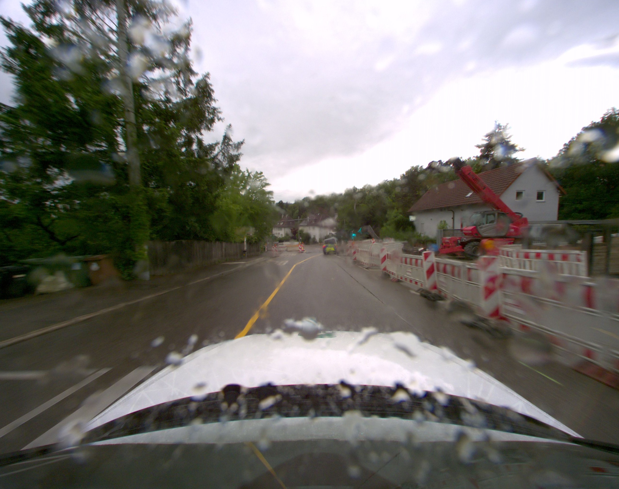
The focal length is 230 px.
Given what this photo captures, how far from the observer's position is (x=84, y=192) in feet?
26.1

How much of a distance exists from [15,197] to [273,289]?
9254 millimetres

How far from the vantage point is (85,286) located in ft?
26.4

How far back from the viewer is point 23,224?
7.56m

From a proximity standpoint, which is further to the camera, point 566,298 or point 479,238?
point 479,238

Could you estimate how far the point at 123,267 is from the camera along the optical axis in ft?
29.4

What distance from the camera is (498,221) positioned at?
14.3 metres

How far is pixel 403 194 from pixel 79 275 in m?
44.0

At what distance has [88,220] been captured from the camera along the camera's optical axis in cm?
770

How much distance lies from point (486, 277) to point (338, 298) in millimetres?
3469

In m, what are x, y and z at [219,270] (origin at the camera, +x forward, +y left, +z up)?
(13.51, 5.51, -1.55)

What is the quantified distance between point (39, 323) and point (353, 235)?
4638 centimetres

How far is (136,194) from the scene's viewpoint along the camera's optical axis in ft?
27.1

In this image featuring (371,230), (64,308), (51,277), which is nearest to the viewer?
(64,308)

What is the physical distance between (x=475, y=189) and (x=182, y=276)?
60.9ft

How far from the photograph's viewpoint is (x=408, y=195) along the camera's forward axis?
1722 inches

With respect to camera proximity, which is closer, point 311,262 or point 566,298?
point 566,298

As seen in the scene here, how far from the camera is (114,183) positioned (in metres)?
9.32

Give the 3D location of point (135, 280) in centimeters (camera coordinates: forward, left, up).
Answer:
(909, 699, -144)

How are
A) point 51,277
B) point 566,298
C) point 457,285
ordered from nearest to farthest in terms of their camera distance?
point 566,298 < point 457,285 < point 51,277

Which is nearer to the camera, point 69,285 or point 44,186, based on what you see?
point 69,285

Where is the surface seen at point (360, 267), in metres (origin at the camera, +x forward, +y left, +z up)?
(13.86, -2.78, -1.43)

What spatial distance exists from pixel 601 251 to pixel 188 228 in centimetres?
2111
